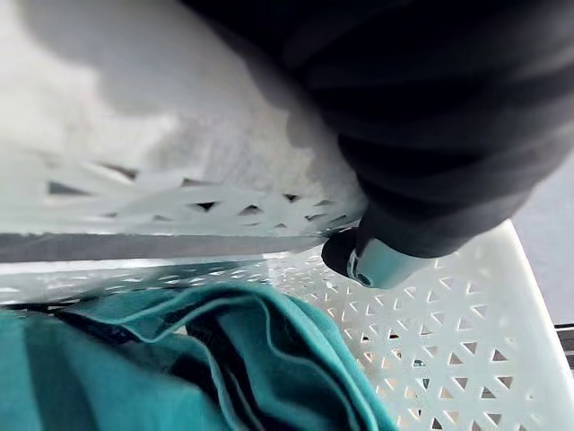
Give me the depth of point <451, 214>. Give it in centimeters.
I'd say 6.4 cm.
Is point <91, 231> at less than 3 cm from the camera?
No.
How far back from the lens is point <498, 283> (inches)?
I'd estimate 5.0 in.
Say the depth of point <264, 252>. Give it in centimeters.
10.4 cm or so.
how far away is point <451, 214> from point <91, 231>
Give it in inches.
They're about 3.3 in apart.
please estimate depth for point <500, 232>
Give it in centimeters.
12.8 cm.
